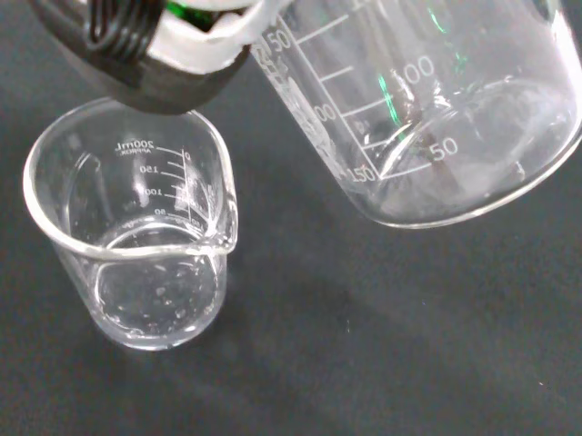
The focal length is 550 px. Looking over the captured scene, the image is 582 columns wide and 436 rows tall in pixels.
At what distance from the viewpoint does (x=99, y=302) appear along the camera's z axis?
0.24 metres

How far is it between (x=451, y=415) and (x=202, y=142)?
0.555ft

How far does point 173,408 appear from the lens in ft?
0.81

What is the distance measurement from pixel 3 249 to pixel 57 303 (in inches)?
1.65

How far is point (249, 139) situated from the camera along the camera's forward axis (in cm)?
33.2

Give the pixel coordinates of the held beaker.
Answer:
[428, 109]

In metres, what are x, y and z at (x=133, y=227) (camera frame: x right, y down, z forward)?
(-0.079, 0.004, 0.274)

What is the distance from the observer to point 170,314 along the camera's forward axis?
0.775 ft

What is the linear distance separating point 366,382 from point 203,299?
0.288 feet

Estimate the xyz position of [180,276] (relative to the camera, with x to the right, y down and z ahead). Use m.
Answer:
(-0.044, 0.023, 0.218)

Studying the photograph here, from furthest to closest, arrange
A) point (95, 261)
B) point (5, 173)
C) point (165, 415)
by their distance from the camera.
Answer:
point (5, 173) → point (165, 415) → point (95, 261)

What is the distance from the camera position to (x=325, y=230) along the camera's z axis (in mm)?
304

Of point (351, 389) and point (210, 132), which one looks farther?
point (351, 389)

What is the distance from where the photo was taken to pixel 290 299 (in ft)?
0.92

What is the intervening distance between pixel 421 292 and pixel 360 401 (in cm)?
6.7

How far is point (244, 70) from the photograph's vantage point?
360mm

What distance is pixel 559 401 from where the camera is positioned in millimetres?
269

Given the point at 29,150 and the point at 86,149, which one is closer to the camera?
the point at 86,149
